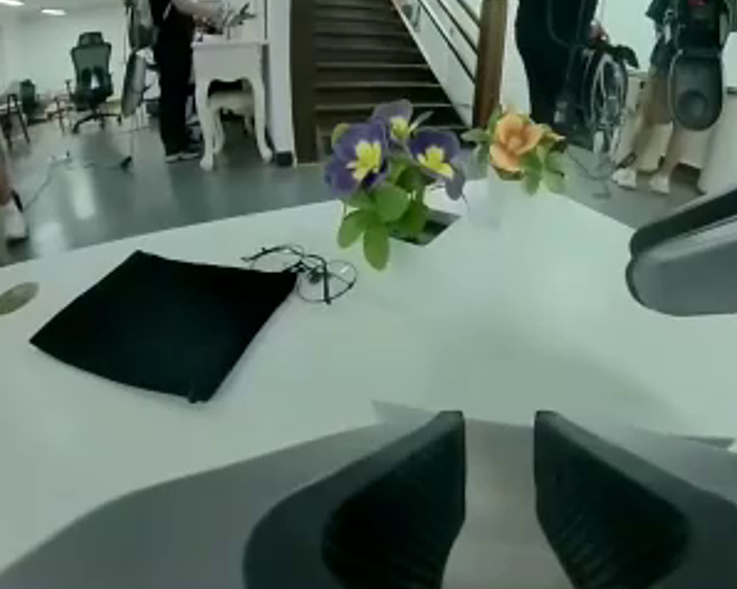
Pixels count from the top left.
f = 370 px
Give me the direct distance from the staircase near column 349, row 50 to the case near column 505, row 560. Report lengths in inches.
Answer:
135.9
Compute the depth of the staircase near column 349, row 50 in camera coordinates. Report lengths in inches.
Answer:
111.5
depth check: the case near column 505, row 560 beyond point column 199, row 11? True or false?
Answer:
False.
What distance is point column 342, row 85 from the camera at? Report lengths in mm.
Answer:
2651
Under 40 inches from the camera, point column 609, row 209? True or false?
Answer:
False.
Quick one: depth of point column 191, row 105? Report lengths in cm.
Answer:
251.9
